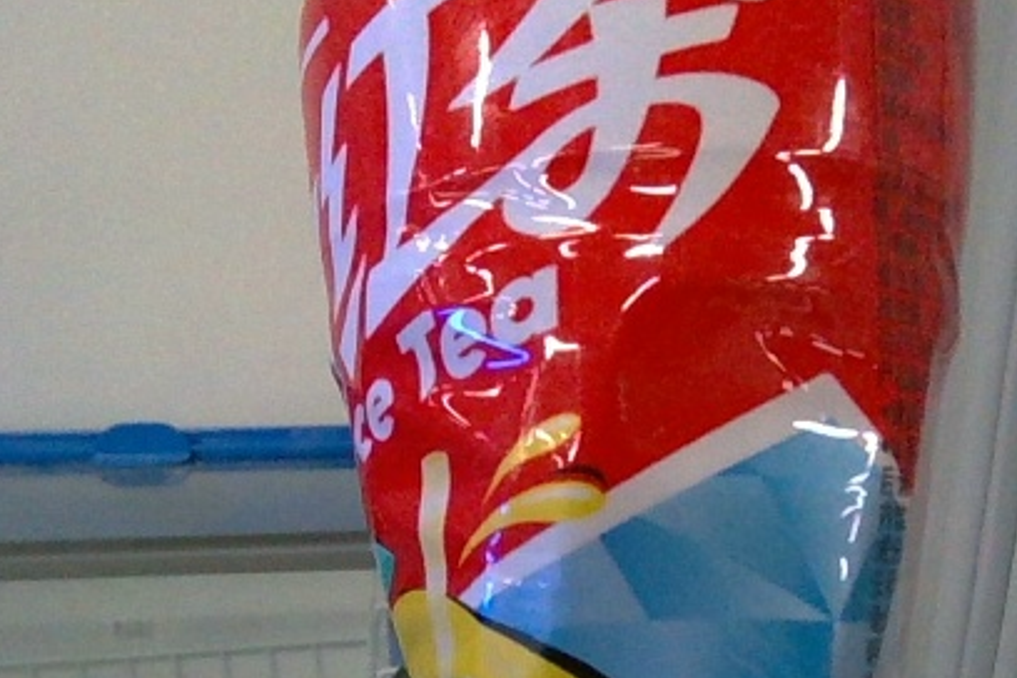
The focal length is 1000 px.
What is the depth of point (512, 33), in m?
0.07
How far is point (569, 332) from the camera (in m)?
0.07
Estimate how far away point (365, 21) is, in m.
0.08
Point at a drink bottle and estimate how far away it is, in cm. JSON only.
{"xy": [641, 342], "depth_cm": 6.6}
